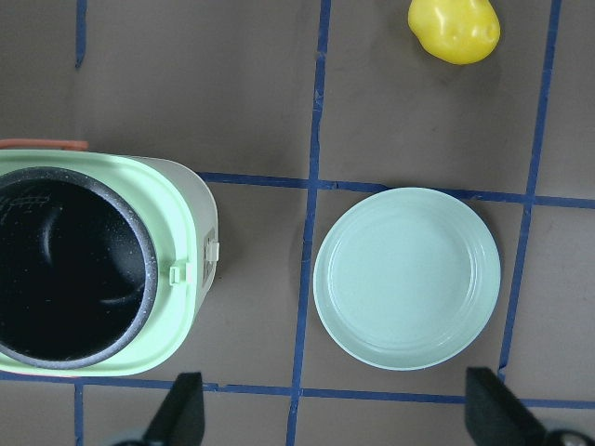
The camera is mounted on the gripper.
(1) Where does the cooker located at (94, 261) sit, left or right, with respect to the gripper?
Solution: left
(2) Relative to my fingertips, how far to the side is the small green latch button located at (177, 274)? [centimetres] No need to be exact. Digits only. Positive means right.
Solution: -9
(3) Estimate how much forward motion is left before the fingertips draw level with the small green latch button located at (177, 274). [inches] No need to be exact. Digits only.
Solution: 5
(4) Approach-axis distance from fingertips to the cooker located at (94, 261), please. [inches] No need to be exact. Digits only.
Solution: 10
